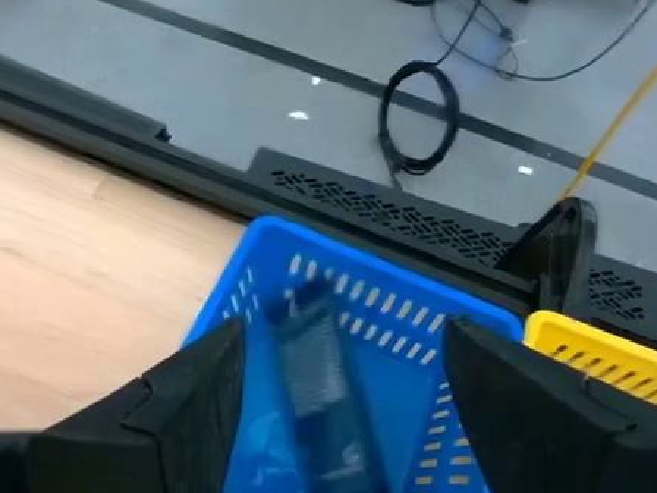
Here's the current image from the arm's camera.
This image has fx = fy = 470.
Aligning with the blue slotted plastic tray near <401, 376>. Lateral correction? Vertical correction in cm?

3.6 centimeters to the right, 6.9 centimeters down

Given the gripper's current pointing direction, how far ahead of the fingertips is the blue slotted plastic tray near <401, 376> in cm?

approximately 8.2 centimeters

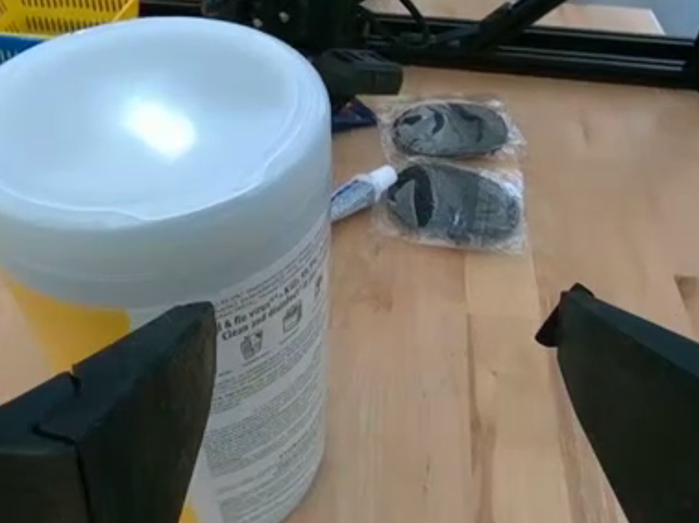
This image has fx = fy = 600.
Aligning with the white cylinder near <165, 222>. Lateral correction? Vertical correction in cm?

4.8 centimeters to the left, 0.5 centimeters up

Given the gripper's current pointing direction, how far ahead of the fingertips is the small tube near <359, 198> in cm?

approximately 30.7 centimeters

